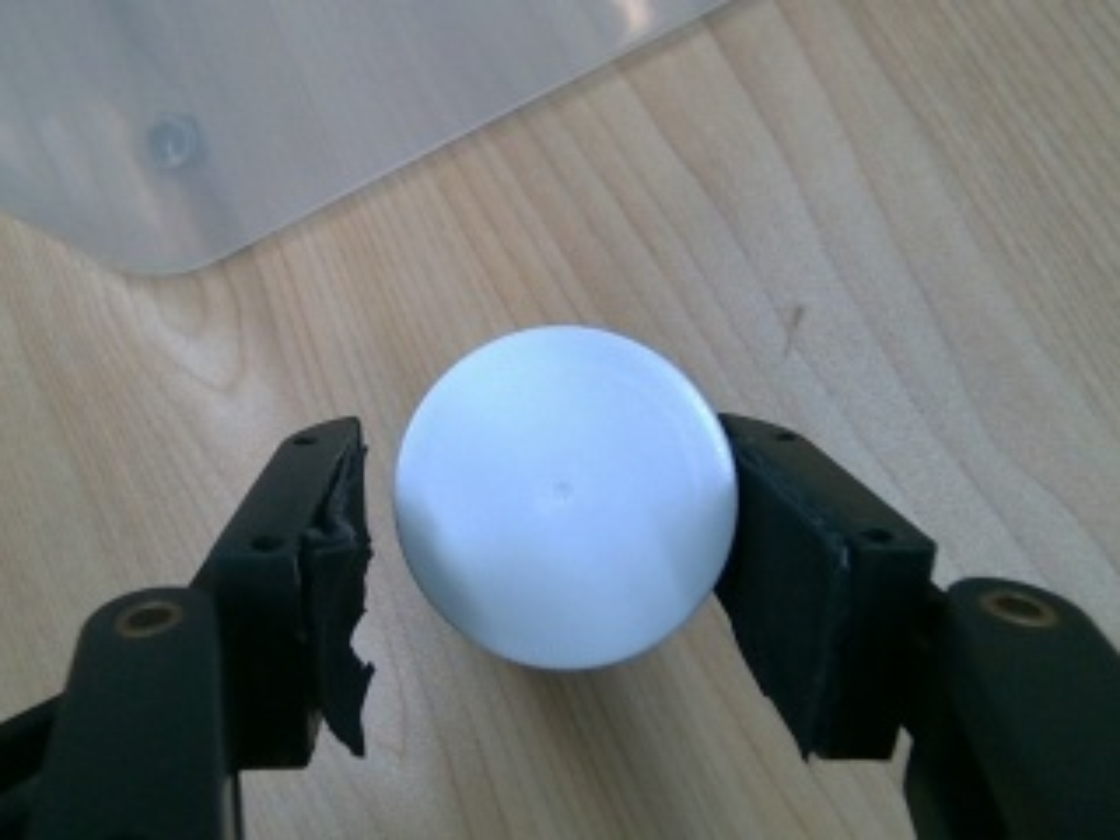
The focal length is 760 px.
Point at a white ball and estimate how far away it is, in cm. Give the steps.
Position in the image: (565, 484)
Endpoints: (397, 497), (736, 497)
Size in the image = 736 - 397 = 339 px
Real size ≈ 3.7 cm
Depth = focal length · real size / size in the image = 760 · 3.7 / 339 = 8.3 cm
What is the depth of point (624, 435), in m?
0.080
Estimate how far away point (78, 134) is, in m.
0.102
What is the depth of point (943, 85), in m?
0.144
